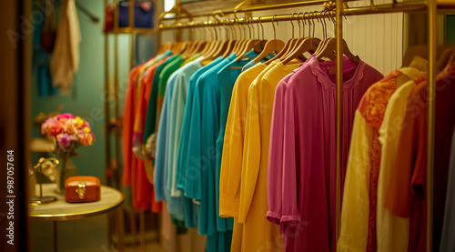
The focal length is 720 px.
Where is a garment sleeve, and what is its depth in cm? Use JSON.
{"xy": [289, 163], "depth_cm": 279.5}
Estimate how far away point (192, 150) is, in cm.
333.2
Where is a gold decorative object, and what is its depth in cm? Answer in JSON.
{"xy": [40, 167], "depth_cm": 351.5}
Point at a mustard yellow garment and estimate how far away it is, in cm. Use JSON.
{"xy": [258, 162], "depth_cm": 297.8}
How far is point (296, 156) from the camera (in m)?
2.844
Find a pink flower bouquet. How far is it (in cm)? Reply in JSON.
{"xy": [68, 133], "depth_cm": 358.5}
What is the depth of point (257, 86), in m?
2.963
